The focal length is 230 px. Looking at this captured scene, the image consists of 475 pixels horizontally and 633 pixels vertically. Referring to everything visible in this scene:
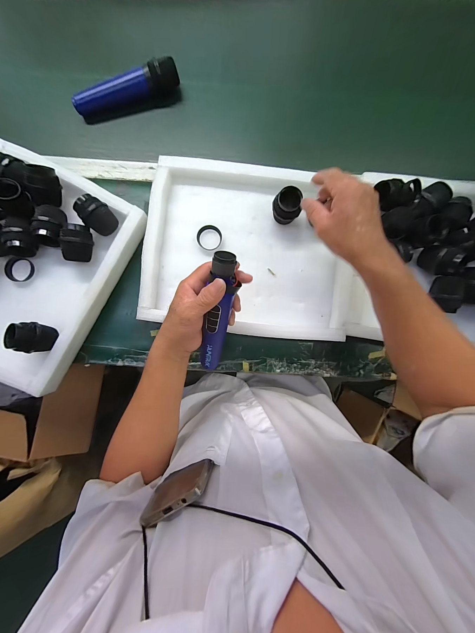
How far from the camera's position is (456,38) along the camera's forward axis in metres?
0.499

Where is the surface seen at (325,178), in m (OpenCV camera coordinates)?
(0.112, -0.175, 0.294)

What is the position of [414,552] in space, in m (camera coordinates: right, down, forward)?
(0.122, 0.163, 0.161)

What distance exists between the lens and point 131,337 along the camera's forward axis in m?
0.431

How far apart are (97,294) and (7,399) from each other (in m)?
0.514

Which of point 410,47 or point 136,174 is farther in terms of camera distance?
point 410,47

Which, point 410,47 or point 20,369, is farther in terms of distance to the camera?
point 410,47

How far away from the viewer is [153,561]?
0.202m

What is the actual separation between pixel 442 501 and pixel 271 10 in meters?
0.893

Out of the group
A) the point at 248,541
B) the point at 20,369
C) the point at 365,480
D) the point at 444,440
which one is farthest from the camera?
the point at 20,369

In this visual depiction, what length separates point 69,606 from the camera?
0.172m

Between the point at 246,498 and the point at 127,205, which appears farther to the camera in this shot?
the point at 127,205

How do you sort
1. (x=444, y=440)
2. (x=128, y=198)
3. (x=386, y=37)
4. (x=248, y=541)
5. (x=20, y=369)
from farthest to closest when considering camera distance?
(x=386, y=37)
(x=128, y=198)
(x=20, y=369)
(x=444, y=440)
(x=248, y=541)

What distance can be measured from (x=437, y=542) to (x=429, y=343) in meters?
0.188

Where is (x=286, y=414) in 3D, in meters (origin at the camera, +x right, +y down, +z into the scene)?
(0.073, 0.144, 0.342)

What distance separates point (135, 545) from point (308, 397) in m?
0.353

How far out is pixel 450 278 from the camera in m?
0.377

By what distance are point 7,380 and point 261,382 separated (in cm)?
44.1

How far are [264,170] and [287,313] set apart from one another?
0.257 metres

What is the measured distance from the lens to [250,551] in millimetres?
156

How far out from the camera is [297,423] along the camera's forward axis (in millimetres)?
322

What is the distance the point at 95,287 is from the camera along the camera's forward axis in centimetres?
38.9

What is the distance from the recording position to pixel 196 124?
0.477 meters
